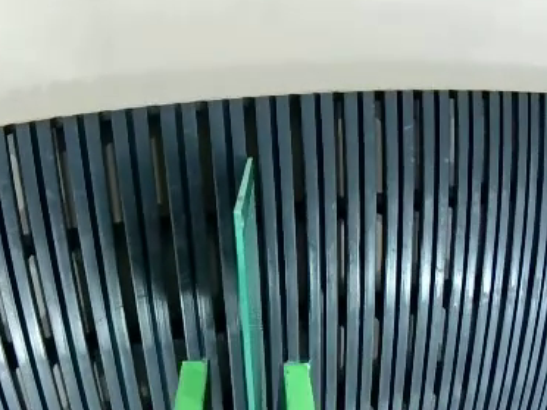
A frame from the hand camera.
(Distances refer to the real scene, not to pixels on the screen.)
Query: How distant is point (413, 293) from point (443, 134)?
Result: 6.5 cm
Query: Which of point (385, 63) and point (149, 203) is at the front, depth-wise?
Result: Point (149, 203)
Query: Can you estimate how far point (153, 376) is from point (385, 63)?
Result: 15.2 cm
Query: Any idea how far point (149, 203) is from point (525, 159)?
Result: 15.3 cm
Query: Camera-to-point (443, 134) range?
Result: 19.4 cm
